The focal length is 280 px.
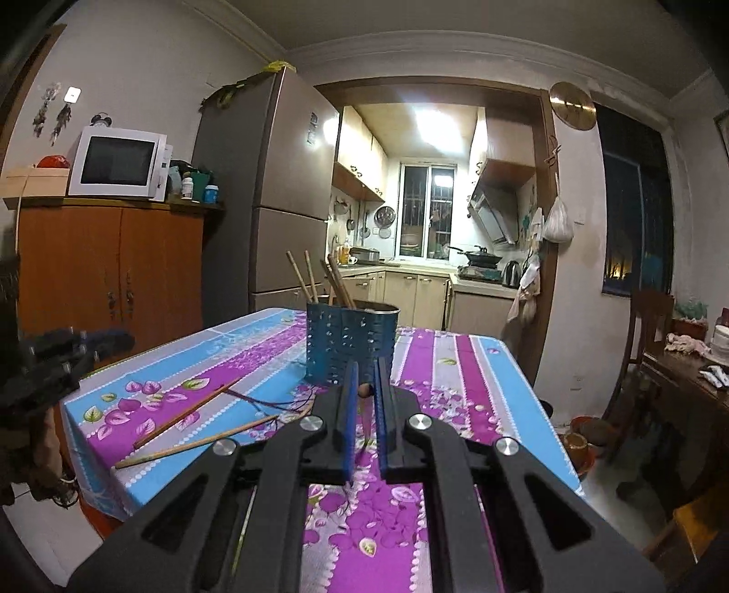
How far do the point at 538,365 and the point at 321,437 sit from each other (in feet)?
5.603

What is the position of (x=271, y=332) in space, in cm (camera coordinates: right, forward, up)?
(-24.5, 69.8, -7.9)

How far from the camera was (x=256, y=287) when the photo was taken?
1.063 meters

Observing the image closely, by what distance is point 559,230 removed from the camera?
3.957 feet

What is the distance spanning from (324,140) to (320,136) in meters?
0.046

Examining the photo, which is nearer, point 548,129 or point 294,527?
point 294,527

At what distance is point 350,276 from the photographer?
2.200 m

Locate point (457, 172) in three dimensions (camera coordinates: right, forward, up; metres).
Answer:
(1.252, 3.405, 1.773)

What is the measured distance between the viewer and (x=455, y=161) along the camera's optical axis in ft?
11.001

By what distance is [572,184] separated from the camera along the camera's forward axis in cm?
118.6

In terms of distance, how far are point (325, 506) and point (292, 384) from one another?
0.254 m

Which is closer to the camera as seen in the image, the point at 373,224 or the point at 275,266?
the point at 275,266

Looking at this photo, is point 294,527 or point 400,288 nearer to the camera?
point 294,527

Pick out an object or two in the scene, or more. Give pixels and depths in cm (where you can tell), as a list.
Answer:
- fridge (269, 195): 103.9 cm
- chopstick (363, 391)
- microwave (121, 162)
- blue perforated utensil holder (349, 346): 41.6 cm
- table (460, 373): 52.9 cm
- orange cabinet (109, 269)

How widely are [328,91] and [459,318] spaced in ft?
5.943

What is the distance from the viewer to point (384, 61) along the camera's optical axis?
1.368 meters

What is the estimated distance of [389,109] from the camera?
2.187m

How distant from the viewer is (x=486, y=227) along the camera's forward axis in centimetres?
270.9
